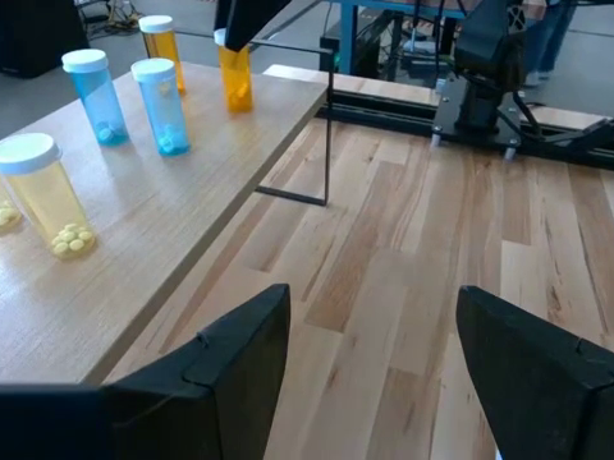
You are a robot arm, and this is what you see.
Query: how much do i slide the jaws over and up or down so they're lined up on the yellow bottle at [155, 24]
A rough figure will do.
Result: 165 mm to the left, then 101 mm up.
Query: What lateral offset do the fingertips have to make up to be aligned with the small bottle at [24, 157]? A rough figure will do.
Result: 154 mm to the left.
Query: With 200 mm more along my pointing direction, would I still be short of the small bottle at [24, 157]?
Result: No.
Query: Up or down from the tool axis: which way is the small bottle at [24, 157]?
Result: Up.
